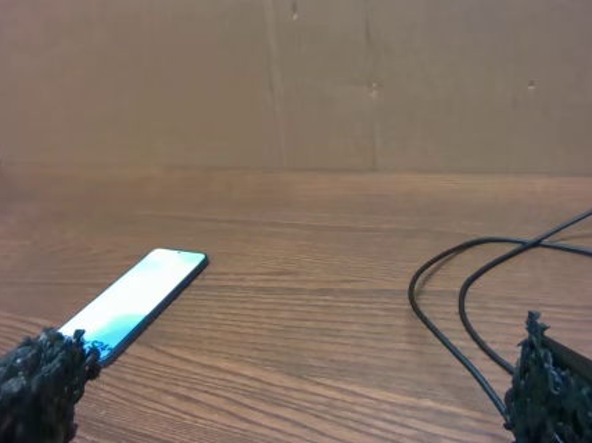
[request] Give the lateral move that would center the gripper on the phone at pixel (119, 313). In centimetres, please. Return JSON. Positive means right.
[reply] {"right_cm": -17.0}
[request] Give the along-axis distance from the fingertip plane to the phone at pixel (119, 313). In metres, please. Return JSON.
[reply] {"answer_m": 0.255}
